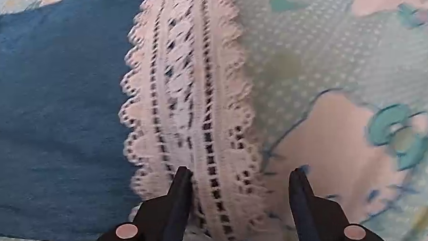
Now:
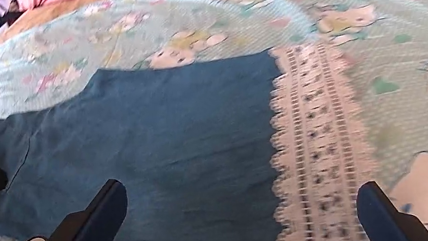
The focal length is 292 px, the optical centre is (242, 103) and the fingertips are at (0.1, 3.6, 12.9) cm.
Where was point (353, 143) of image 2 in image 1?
[221, 82]
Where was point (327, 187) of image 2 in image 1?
[182, 149]
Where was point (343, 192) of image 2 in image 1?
[201, 155]
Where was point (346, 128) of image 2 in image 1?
[211, 59]
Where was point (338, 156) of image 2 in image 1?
[197, 103]
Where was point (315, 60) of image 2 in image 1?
out of view
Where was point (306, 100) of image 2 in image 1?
[171, 24]
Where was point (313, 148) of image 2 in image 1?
[170, 92]
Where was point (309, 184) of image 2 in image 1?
[163, 145]
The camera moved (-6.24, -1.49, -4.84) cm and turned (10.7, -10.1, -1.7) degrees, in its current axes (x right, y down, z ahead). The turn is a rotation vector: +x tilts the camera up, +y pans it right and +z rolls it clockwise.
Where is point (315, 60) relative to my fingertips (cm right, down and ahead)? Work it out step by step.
Same point in image 1: out of view, so can't triangulate
Depth by eye ≈ 26.7 cm
Right of the camera ≈ 6.9 cm
Down from the camera ≈ -4.1 cm
From the fingertips = (right, down, depth) - fingertips = (6.9, -4.1, 26.7) - (0.1, 3.6, 12.9) = (6.8, -7.7, 13.8) cm
Between the fingers? no
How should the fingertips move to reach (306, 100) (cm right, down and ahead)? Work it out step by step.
Same point in image 1: (171, 24)
Lens distortion: small
With the camera's turn undone = (171, 24) rotated by (-10.7, 10.1, 1.7) degrees = (227, 81)
Disparity in x = 227 - 306 = -79 px
Pixels from centre = 227 - 242 = -15 px
Depth = (focal length · move right - pixels from centre · move ahead) / disparity = (292 · (-6.24) - (-15) · (-4.84)) / (-79) = (-1822.08 - 72.6) / (-79) = -1894.68 / (-79) = 24.0 cm
Right of the camera = (x - centre x) · depth / focal length = (306 - 242) · 24.0 / 292 = 5.3 cm
Down from the camera = (y - centre y) · depth / focal length = (100 - 103) · 24.0 / 292 = -0.2 cm
From the fingertips = (right, down, depth) - fingertips = (5.3, -0.2, 24.0) - (0.1, 3.6, 12.9) = (5.2, -3.8, 11.1) cm
Between the fingers? no
